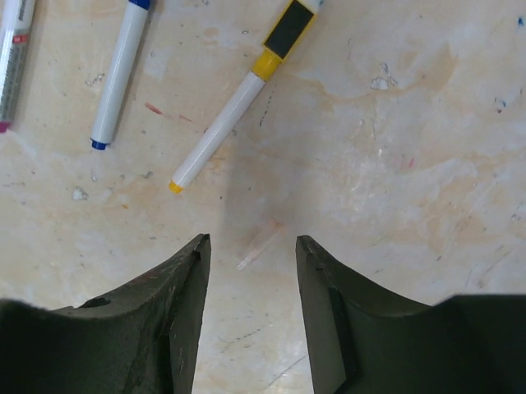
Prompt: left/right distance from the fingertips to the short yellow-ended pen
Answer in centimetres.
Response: Right by 1.9 cm.

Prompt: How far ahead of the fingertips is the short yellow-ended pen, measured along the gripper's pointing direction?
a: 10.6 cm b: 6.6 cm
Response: b

